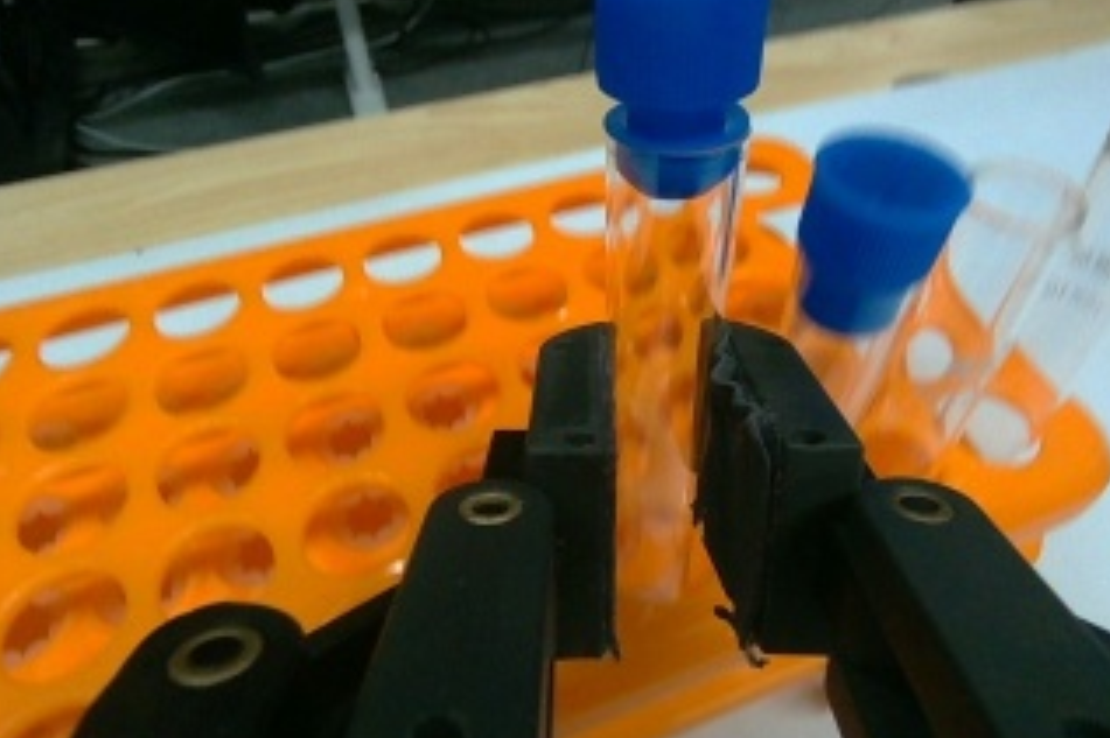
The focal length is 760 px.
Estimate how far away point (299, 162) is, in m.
0.325
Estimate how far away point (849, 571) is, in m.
0.072
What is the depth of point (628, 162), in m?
0.067
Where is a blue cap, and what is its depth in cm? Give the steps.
Pixel: (891, 190)
Edge pixels: (852, 332), (903, 139)
Size in the image = sqrt((903 - 852)^2 + (332 - 139)^2) = 200 px
True size: about 2.1 cm
Depth = focal length * true size / size in the image = 760 * 2.1 / 200 = 8.0 cm
